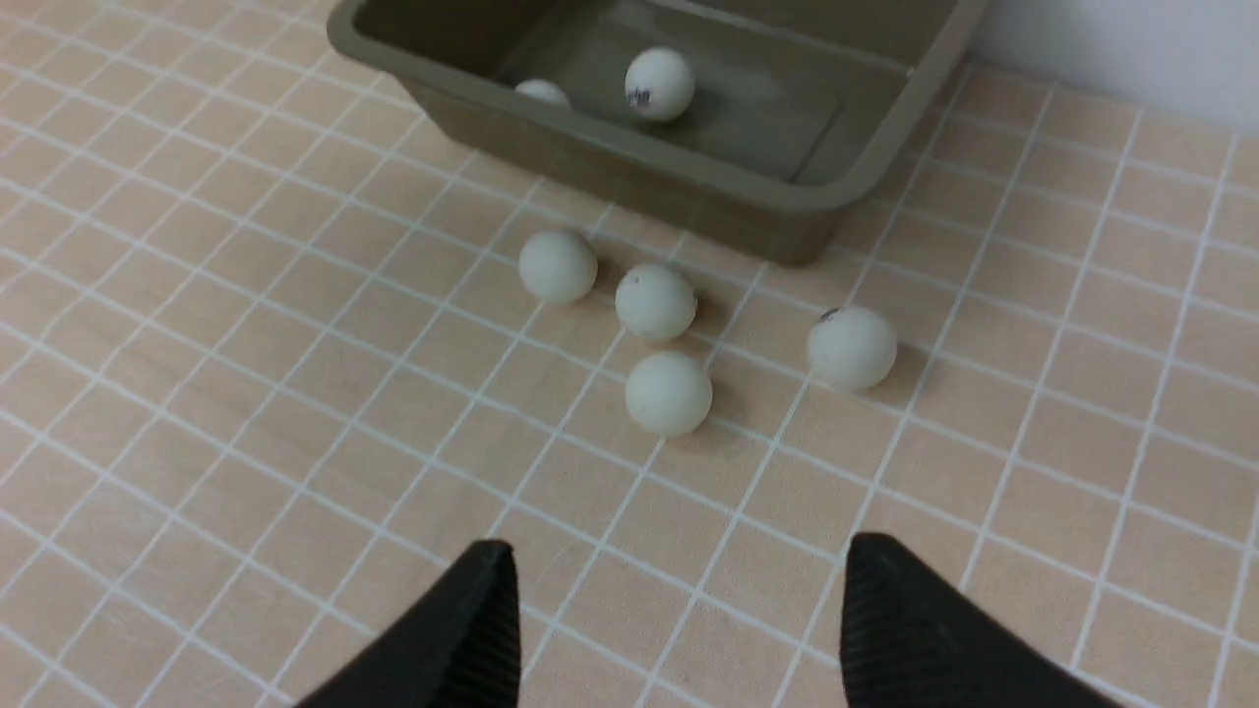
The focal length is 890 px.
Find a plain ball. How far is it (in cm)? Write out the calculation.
Pixel: (557, 257)
Edge pixels: (518, 267), (597, 267)
Apparent size = 597 − 518 = 79 px
Real size ≈ 3.9 cm
Depth = focal length × real size ÷ apparent size = 890 × 3.9 ÷ 79 = 43.9 cm
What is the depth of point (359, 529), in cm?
41.2
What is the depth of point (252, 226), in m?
0.516
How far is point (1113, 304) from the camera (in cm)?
43.3
